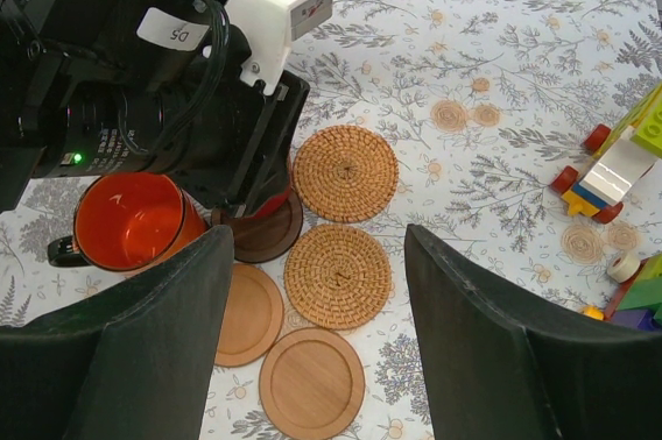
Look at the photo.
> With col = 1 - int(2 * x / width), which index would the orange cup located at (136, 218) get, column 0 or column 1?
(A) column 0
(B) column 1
B
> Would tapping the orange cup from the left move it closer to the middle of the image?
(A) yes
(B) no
A
